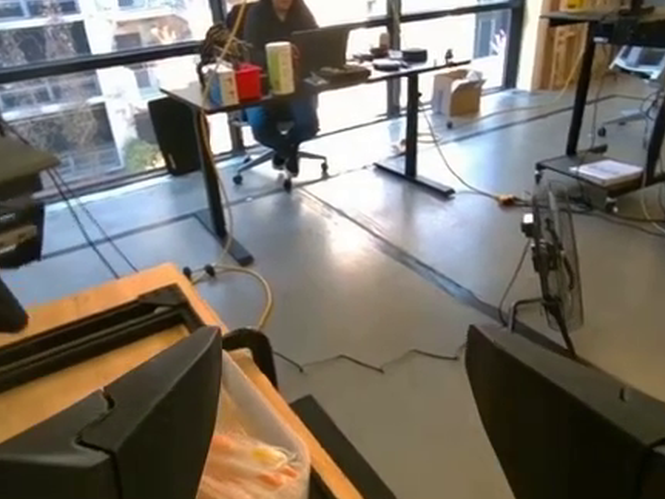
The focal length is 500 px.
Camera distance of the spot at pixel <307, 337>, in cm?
About 205.0 centimeters from the camera.
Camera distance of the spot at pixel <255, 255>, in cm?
About 270.6 centimeters from the camera.
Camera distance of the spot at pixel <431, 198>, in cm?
About 326.8 centimeters from the camera.
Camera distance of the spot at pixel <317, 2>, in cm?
About 393.9 centimeters from the camera.
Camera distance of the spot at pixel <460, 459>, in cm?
About 149.8 centimeters from the camera.
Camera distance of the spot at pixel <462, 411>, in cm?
About 166.1 centimeters from the camera.
